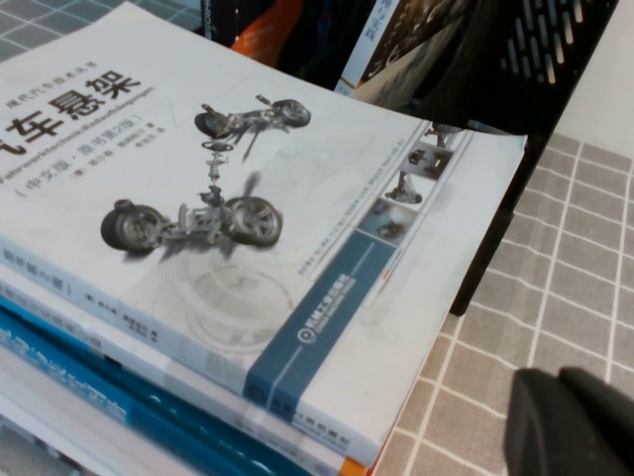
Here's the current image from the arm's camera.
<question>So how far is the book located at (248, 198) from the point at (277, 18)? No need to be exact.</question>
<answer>Somewhere around 24 cm.</answer>
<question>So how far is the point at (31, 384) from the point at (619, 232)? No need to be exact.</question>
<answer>Somewhere around 45 cm.</answer>
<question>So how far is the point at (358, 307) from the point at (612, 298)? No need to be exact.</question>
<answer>Somewhere around 29 cm.</answer>
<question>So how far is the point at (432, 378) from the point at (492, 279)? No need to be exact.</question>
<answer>Somewhere around 11 cm.</answer>
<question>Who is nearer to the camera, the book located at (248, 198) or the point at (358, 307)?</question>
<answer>the point at (358, 307)</answer>
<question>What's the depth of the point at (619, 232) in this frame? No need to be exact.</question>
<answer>50 cm from the camera.</answer>
